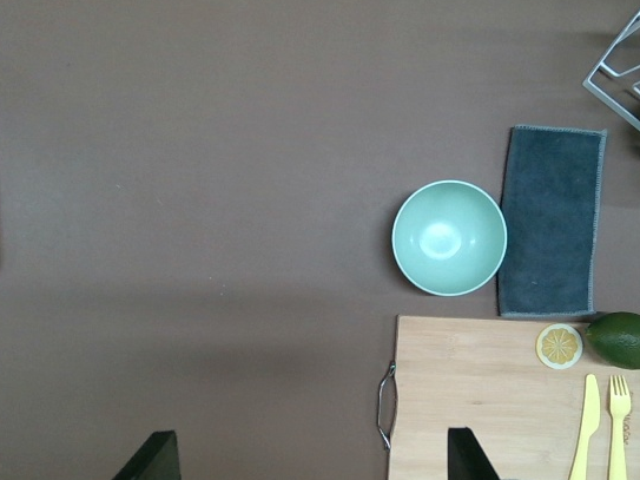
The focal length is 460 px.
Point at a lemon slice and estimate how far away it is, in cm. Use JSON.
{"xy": [558, 343], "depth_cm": 57.2}
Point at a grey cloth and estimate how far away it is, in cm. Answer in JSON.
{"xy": [552, 178], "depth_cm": 57.1}
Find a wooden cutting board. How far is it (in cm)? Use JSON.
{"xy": [468, 373], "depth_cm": 57.5}
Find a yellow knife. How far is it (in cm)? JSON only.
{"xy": [592, 403], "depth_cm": 57.8}
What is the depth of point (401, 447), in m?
0.580
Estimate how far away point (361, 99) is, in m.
0.569
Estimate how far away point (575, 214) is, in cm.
57.4
